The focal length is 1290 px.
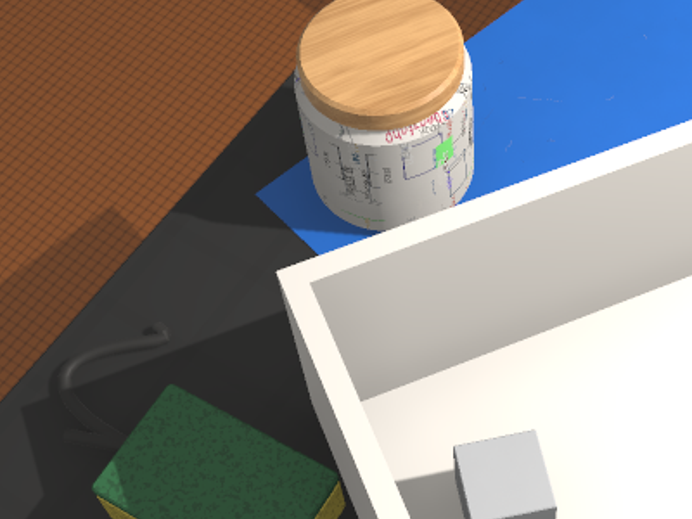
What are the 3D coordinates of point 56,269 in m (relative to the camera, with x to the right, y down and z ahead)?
(-0.336, 0.011, 1.516)

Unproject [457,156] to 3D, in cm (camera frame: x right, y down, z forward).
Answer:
(5.6, -5.2, 64.7)

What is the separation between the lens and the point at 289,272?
0.529m

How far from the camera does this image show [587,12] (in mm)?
750

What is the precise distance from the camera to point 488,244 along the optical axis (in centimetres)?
55.2

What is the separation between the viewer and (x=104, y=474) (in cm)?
58.1

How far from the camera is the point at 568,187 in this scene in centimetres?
53.8

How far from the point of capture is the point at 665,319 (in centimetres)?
63.2

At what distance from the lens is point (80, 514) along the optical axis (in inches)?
24.06

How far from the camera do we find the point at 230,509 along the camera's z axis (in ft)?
1.857

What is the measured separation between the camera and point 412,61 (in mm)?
613

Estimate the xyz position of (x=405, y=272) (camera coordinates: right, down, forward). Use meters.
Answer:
(0.025, 0.005, 0.545)
